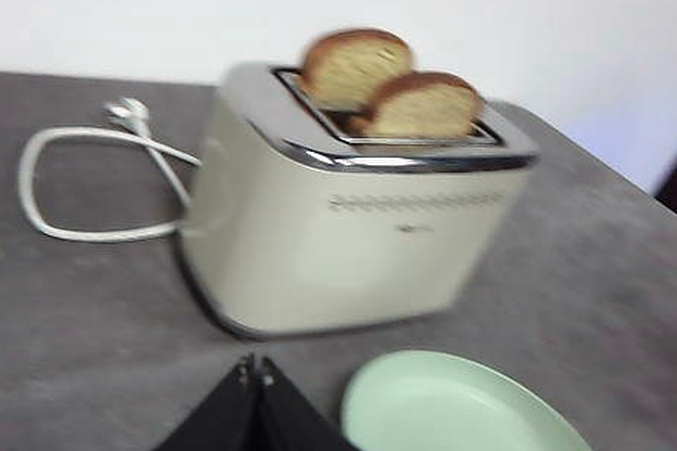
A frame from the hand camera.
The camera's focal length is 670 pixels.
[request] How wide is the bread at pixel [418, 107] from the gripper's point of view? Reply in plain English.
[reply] The width across the bread at pixel [418, 107] works out to 0.048 m.
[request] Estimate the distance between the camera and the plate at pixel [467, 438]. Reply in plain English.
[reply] The depth of the plate at pixel [467, 438] is 0.508 m.
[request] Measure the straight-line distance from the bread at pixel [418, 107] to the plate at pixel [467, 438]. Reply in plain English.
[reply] A straight line from the bread at pixel [418, 107] to the plate at pixel [467, 438] would be 0.248 m long.
